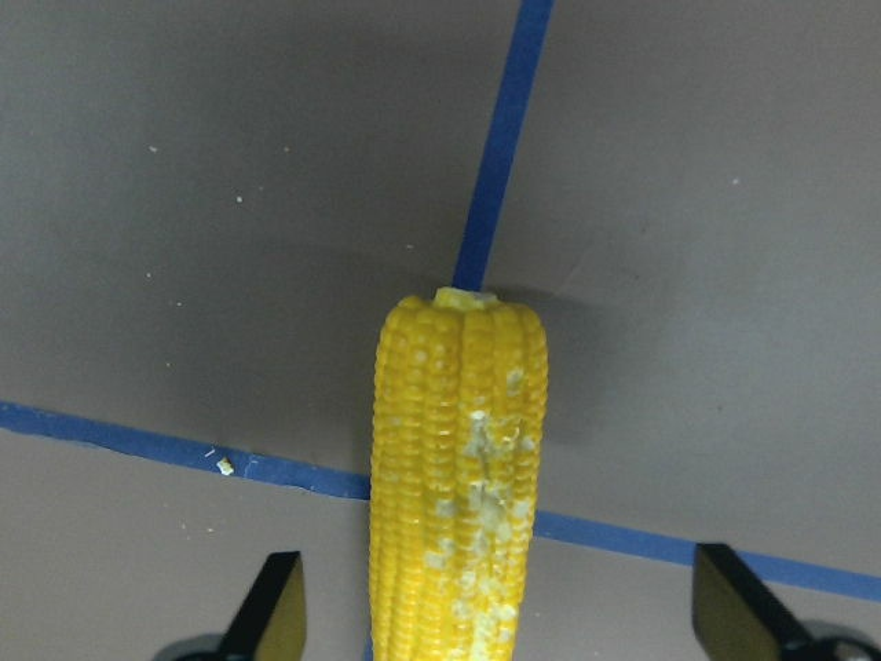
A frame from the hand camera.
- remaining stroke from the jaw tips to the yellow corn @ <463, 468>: 1.8 centimetres
